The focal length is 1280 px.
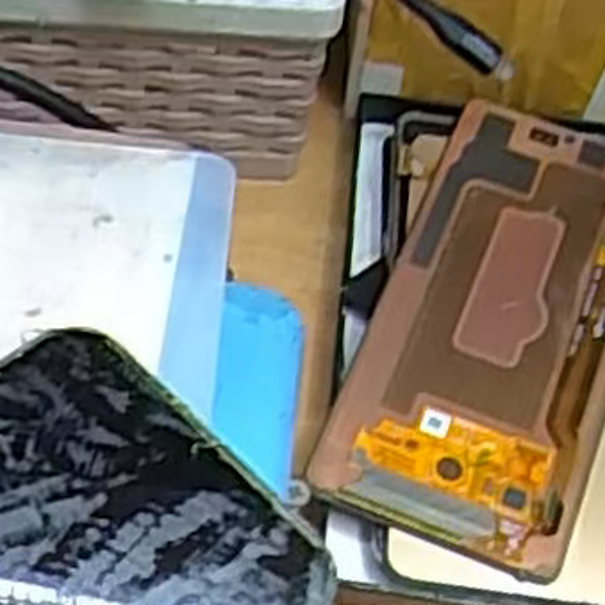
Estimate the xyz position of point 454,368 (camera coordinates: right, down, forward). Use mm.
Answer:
(43, 19, 364)

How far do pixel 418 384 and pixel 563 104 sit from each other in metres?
0.125

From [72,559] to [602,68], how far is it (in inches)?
11.24

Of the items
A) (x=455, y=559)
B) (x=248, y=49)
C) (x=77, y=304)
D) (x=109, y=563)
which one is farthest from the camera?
(x=248, y=49)

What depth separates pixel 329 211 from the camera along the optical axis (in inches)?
16.49

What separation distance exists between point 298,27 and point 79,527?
20.7cm

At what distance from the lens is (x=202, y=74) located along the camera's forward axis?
0.387 meters

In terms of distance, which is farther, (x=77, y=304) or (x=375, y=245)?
(x=375, y=245)

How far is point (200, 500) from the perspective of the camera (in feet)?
0.643

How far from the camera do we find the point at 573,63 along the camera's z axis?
1.359 ft

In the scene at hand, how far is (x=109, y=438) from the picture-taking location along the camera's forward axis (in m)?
0.203

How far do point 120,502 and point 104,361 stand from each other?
27mm

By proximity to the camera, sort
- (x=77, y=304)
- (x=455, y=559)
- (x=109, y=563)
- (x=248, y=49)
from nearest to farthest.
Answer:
1. (x=109, y=563)
2. (x=77, y=304)
3. (x=455, y=559)
4. (x=248, y=49)

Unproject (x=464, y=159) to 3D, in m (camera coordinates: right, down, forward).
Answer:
(0.051, -0.044, 0.405)

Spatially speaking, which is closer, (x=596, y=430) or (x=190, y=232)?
(x=190, y=232)

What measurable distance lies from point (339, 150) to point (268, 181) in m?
0.027

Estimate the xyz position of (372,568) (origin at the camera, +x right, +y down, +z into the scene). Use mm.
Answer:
(19, 71, 339)

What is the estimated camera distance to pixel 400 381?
0.359 metres

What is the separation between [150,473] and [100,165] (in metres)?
0.071

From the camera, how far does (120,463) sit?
0.656ft

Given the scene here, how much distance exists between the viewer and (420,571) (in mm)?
332

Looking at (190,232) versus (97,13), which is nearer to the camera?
(190,232)

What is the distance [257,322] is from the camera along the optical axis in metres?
0.291
